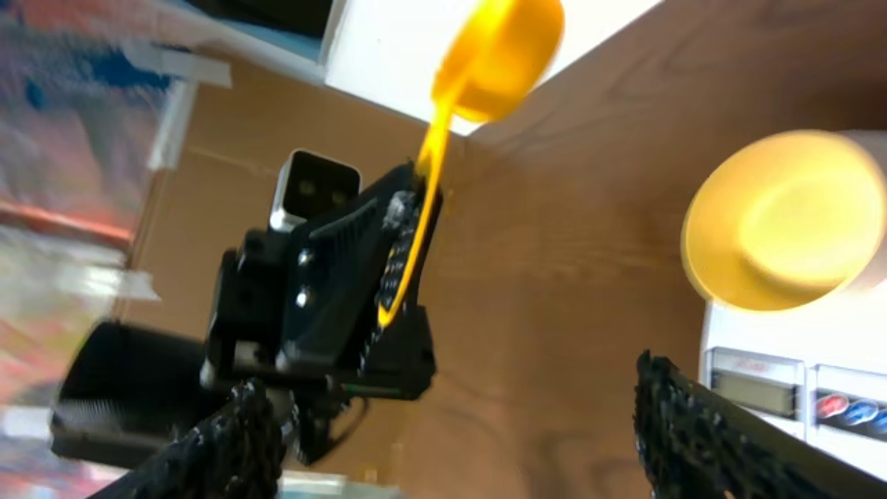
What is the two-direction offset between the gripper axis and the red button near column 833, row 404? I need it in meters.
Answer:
0.248 right, then 0.136 down
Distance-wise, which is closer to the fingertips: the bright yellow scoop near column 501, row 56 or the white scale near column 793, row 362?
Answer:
bright yellow scoop
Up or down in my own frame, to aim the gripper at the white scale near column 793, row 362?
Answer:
down
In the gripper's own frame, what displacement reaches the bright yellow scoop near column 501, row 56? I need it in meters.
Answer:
0.021 right, then 0.067 up, then 0.096 forward
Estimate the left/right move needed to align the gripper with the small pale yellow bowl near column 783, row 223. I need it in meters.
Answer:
0.243 right
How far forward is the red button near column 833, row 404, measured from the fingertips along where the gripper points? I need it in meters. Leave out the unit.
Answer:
0.145
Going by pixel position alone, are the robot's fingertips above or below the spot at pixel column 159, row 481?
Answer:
above
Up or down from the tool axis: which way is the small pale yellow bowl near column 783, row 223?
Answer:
down
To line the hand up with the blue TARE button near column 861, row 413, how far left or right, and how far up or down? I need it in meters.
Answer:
0.253 right, then 0.132 down
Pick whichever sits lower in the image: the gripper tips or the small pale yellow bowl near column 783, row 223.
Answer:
the gripper tips
